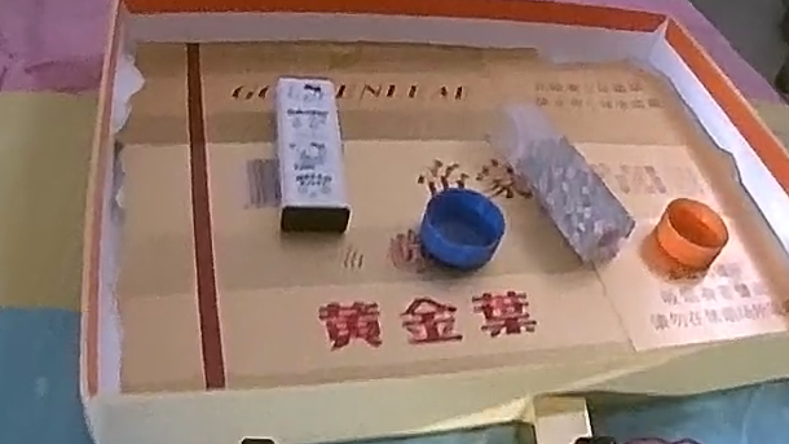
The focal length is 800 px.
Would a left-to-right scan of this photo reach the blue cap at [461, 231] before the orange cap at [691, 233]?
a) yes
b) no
a) yes
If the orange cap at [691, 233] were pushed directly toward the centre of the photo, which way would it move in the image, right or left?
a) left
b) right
a) left
